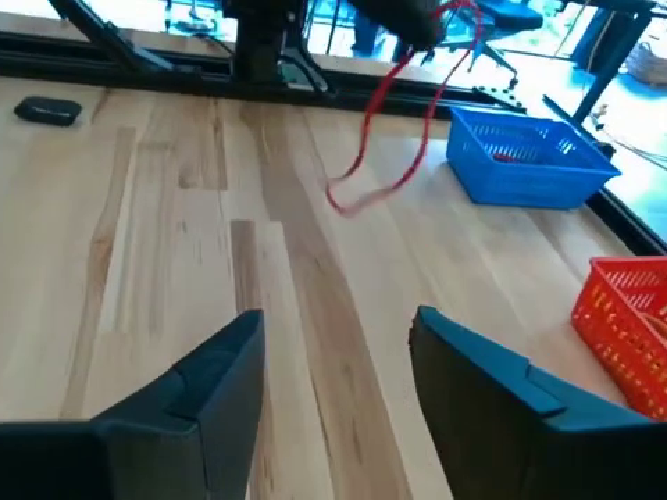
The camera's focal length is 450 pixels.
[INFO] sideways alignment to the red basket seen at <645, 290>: 27.3 centimetres right
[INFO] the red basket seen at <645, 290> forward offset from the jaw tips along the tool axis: 24.0 centimetres
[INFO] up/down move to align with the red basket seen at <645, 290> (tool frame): 10.6 centimetres down
